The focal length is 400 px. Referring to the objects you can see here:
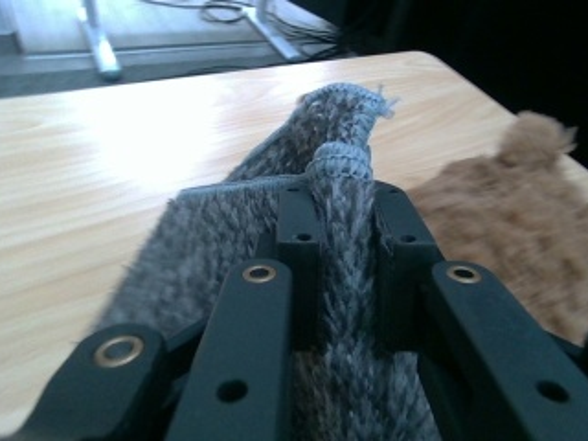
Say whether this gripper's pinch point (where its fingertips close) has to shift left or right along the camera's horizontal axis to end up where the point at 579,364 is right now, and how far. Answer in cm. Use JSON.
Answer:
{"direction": "right", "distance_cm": 3.5}

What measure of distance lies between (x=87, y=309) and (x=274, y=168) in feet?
0.513

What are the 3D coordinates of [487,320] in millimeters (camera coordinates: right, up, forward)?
(31, -16, 62)

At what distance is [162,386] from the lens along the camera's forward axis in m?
0.062

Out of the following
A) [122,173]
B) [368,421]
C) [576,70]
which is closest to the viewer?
[368,421]

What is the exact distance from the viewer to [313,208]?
0.099 metres

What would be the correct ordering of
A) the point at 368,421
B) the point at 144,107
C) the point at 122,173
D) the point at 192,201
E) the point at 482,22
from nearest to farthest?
the point at 368,421 → the point at 192,201 → the point at 122,173 → the point at 144,107 → the point at 482,22

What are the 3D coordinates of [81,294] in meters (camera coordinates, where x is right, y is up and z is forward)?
(-0.127, -0.045, 0.246)

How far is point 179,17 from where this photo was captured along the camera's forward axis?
1.867m

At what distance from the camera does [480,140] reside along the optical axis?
448 millimetres

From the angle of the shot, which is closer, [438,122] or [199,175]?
[199,175]

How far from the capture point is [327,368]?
8.6cm

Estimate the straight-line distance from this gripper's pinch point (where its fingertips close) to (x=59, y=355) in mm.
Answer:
194

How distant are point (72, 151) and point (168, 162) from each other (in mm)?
73

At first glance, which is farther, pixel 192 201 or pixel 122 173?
pixel 122 173

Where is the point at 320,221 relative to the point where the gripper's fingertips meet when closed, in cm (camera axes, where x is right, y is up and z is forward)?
(-0.4, -0.5, -1.0)

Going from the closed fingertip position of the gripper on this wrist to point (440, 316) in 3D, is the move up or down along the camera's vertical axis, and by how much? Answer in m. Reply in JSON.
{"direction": "down", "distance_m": 0.022}

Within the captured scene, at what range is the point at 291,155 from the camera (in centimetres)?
15.9

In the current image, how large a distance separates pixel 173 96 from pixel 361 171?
1.119 ft

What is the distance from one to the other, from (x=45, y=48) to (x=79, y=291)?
5.368 feet

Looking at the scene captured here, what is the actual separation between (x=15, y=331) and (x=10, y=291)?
0.091ft

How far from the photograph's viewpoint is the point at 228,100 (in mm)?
409

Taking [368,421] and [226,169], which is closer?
[368,421]

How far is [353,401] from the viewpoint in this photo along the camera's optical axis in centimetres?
8.4

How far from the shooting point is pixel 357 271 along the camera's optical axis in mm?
92

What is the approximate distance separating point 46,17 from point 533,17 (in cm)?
179.0

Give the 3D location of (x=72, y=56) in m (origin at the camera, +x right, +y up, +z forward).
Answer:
(-0.821, 0.612, 1.517)
